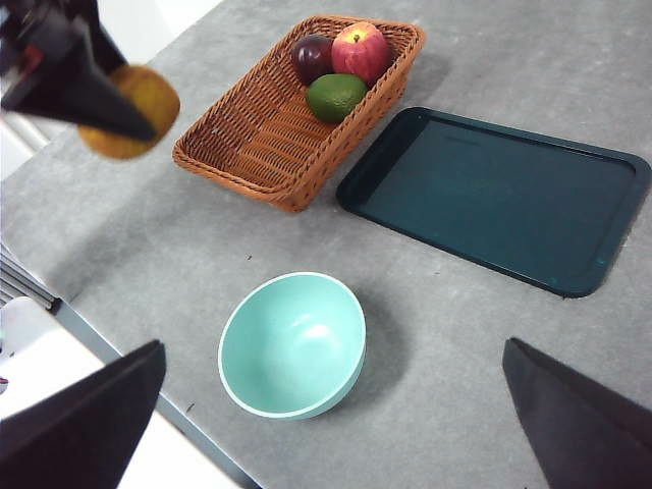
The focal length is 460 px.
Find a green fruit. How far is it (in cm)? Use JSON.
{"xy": [333, 96], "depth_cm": 51.4}
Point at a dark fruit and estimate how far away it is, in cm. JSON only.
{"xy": [311, 51], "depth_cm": 55.8}
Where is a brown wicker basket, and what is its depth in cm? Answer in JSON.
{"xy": [259, 143], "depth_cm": 57.9}
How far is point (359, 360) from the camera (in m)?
0.331
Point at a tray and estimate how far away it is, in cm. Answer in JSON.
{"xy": [537, 208], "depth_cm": 42.1}
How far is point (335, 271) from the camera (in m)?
0.447
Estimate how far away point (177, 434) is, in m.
0.395
